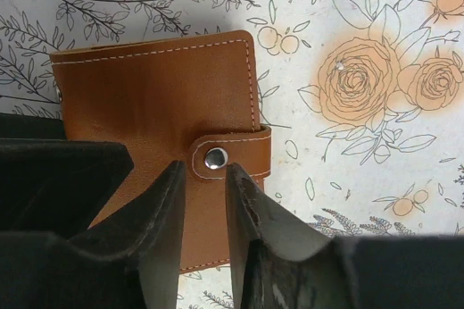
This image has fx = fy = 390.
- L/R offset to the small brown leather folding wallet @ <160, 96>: Left by 0.017 metres.
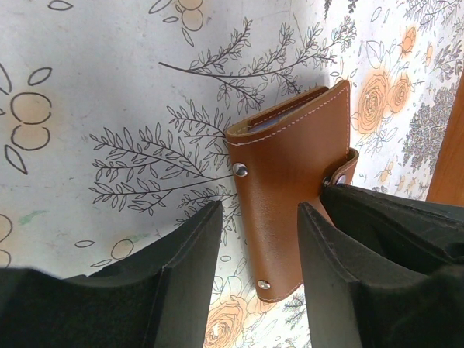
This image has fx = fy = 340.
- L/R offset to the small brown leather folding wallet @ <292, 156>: Right by 0.015 metres.
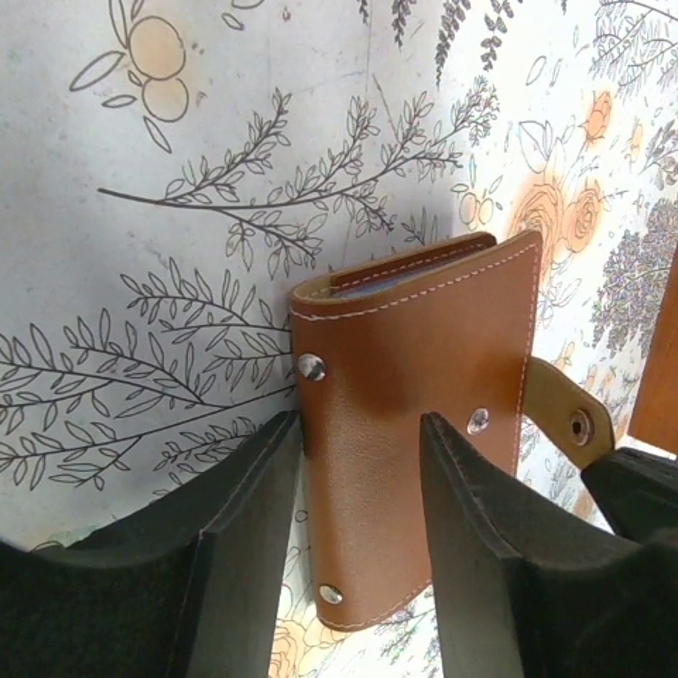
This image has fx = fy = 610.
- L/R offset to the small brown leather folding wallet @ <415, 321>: Right by 0.014 metres.
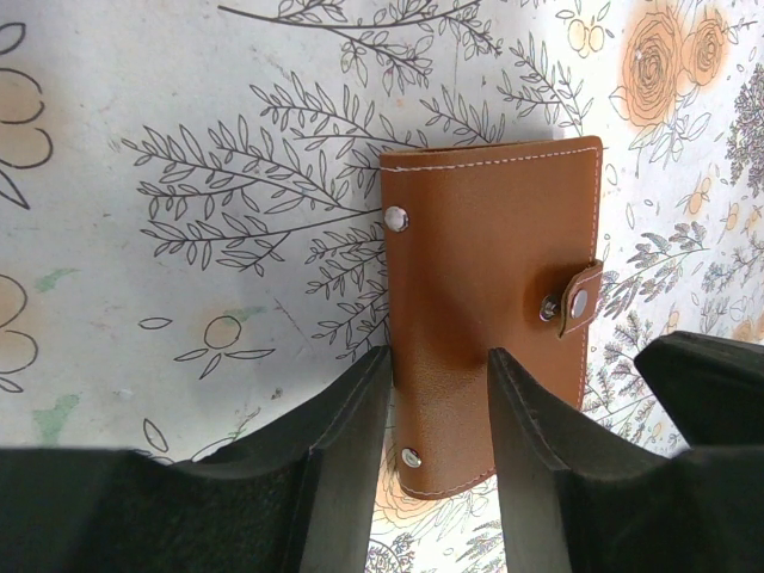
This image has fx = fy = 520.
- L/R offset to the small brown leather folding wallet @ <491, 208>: Right by 0.014 metres.
